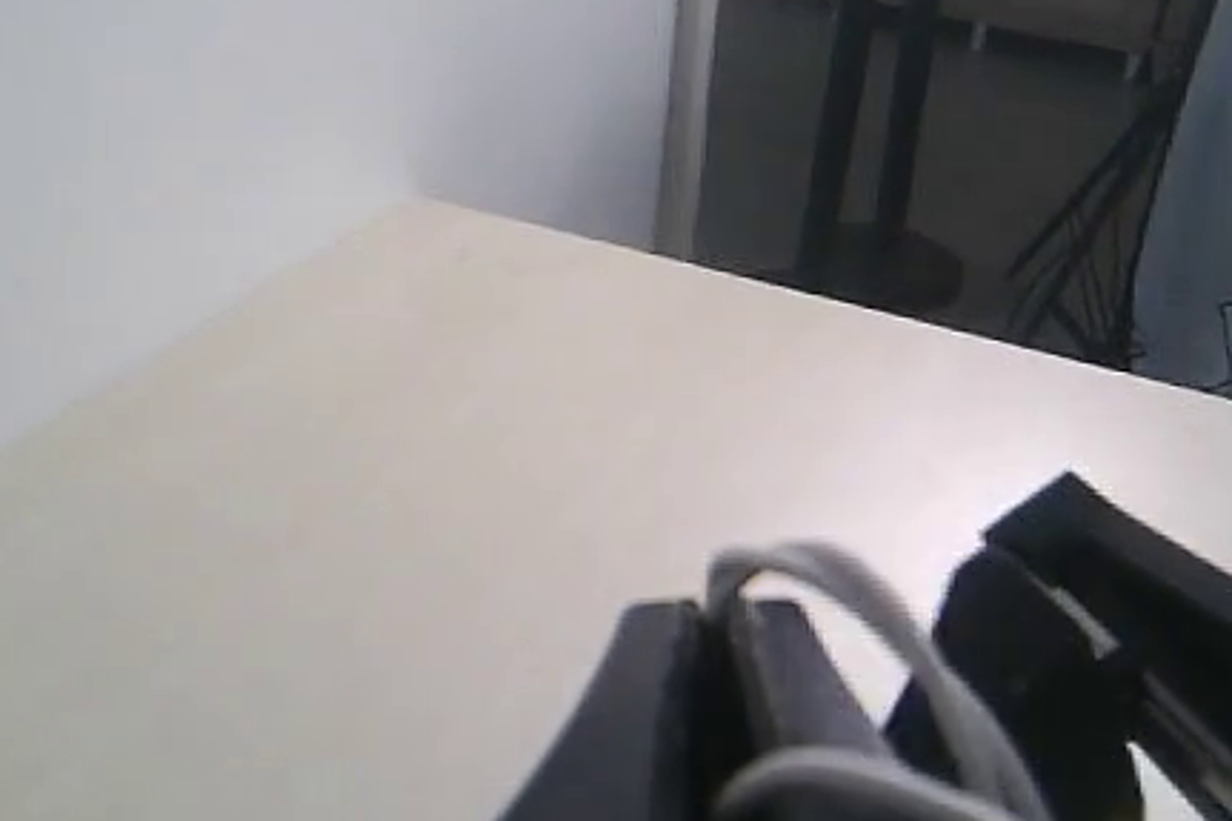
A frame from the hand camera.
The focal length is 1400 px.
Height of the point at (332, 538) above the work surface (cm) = 0
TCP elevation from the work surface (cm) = 32
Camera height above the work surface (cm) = 40
